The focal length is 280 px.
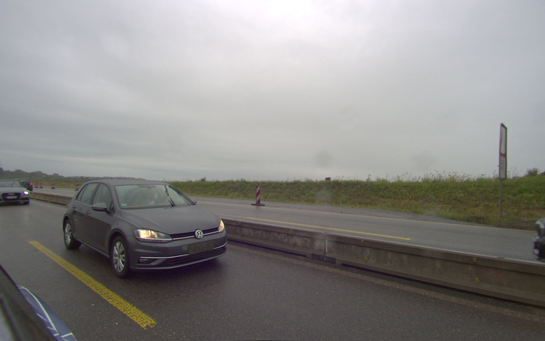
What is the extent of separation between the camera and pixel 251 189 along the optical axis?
28704 millimetres

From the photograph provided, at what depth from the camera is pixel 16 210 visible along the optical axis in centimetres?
1359

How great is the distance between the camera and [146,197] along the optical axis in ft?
21.8

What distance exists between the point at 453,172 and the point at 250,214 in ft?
54.6

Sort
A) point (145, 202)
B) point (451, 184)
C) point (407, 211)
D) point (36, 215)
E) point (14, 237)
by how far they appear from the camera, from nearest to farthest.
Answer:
point (145, 202) < point (14, 237) < point (36, 215) < point (407, 211) < point (451, 184)

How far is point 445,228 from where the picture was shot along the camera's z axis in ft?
28.9

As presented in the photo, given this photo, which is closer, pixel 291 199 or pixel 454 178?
pixel 454 178

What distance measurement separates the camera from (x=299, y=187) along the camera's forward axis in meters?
25.5

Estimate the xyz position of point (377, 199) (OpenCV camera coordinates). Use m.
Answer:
(7.61, 2.05, 19.65)

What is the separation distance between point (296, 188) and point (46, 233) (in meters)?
19.6

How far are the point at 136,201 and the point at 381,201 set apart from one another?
16858 millimetres

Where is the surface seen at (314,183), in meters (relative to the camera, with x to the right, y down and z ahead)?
(4.19, 1.20, 25.91)

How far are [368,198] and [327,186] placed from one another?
4.30m

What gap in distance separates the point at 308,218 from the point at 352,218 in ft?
5.64

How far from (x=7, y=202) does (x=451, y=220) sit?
868 inches

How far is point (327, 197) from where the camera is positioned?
21.9m

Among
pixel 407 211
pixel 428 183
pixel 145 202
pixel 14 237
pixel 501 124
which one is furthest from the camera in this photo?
pixel 428 183

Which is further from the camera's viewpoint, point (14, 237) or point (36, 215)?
point (36, 215)

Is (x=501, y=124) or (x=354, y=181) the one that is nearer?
(x=501, y=124)

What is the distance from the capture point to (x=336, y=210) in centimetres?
1432

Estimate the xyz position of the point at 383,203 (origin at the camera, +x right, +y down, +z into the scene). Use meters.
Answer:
(7.69, 2.17, 18.93)

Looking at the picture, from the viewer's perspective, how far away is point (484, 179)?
1852cm

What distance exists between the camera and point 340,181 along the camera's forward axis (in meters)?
24.3
